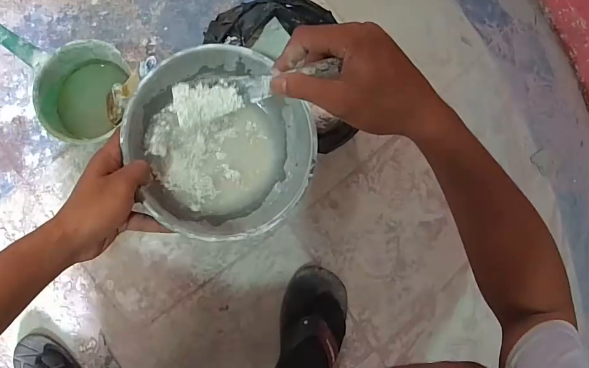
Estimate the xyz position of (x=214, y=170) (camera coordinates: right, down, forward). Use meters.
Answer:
(-0.091, -0.016, 0.440)

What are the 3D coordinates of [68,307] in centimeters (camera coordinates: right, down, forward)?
(-34.6, 20.0, 51.9)

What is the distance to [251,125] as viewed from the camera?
45.6 cm

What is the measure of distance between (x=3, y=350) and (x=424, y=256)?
30.26 inches

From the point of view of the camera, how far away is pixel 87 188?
313 millimetres

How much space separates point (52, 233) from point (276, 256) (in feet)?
1.26

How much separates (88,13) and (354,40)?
48.0 centimetres

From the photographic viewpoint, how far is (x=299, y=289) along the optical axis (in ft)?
1.96

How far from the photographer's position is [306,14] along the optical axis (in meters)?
0.51

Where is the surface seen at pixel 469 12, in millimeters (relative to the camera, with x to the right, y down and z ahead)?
(413, -367, 752)

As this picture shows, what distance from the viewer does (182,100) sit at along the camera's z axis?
0.32m

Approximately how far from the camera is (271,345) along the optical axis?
0.61m

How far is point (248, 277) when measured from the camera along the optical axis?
1.978 ft

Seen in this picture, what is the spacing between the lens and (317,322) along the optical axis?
0.59 meters

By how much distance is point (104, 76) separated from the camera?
0.49 m

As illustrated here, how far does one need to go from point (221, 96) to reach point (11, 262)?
0.23 metres
